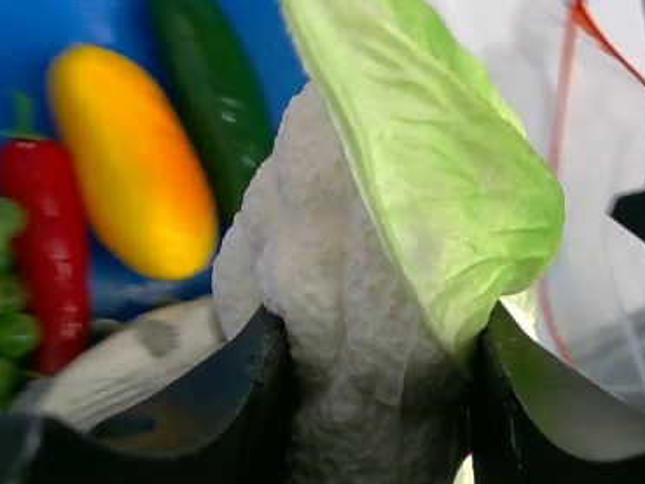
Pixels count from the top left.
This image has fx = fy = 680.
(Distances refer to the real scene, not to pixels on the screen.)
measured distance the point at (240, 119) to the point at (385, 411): 27 centimetres
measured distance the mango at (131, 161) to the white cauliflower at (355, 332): 23 centimetres
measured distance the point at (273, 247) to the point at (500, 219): 4 centimetres
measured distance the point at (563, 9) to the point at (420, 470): 60 centimetres
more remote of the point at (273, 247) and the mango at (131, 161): The mango at (131, 161)
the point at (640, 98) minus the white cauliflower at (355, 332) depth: 57 centimetres
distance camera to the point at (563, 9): 61 centimetres
